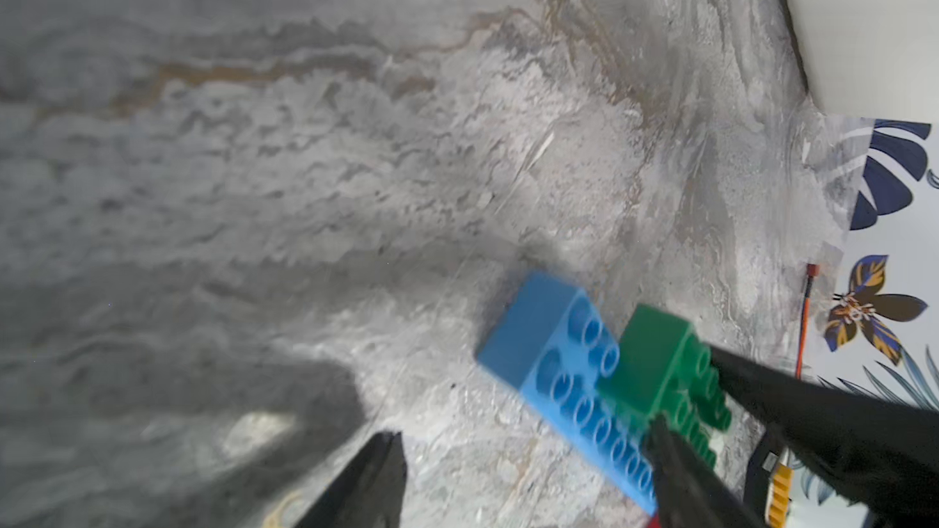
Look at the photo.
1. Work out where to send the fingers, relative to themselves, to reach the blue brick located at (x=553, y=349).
I'd say 0.7cm to the right, 0.3cm up and 2.9cm forward.
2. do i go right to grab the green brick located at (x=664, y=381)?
Yes.
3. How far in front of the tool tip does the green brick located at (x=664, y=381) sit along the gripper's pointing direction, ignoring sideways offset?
3.3cm forward.
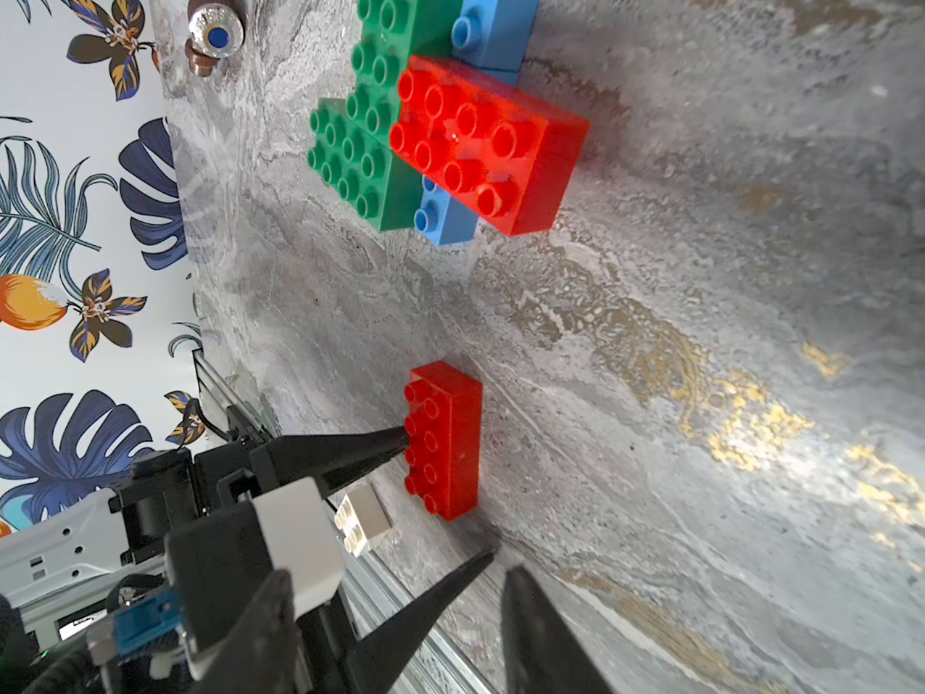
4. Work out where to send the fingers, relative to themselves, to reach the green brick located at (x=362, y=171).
I'd say 1.8cm to the left, 5.1cm up and 13.6cm forward.
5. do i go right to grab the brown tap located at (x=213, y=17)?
No.
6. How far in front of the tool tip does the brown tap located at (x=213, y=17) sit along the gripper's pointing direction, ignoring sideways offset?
34.2cm forward.
